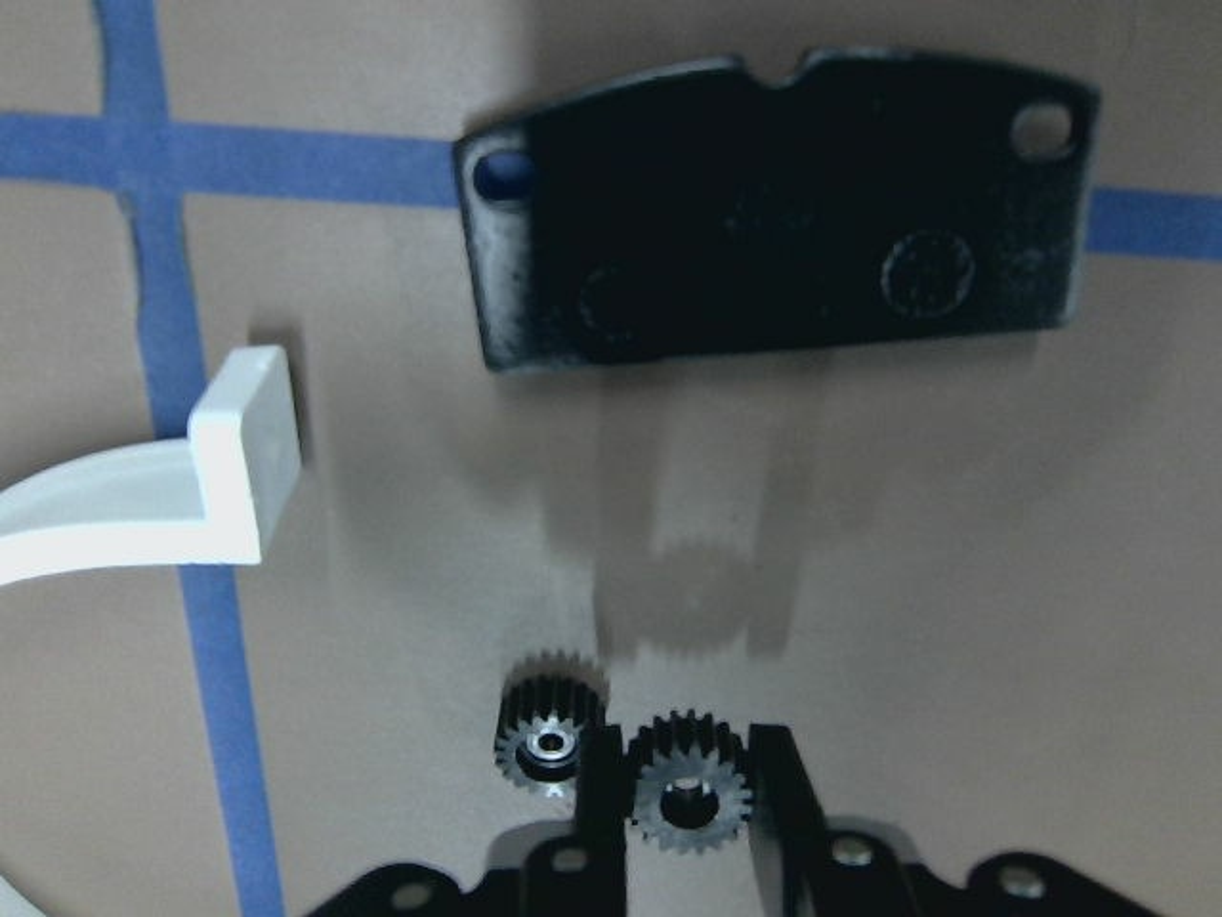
Is the breadth of the flat black block at column 774, row 201 smaller than 5 centimeters?
A) Yes B) No
A
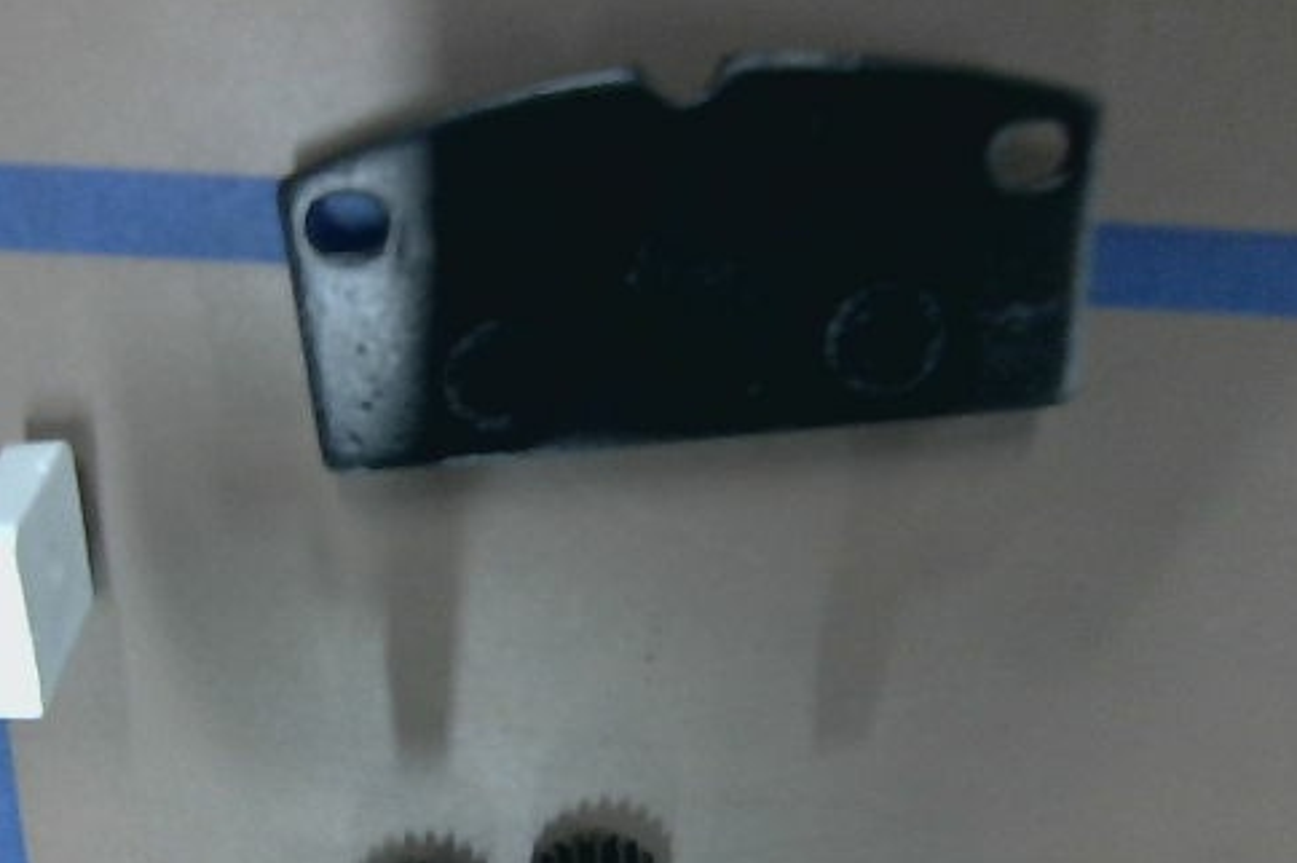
Is the breadth of the black block at column 698, row 266 smaller than 8.2 centimeters?
A) Yes B) No
A
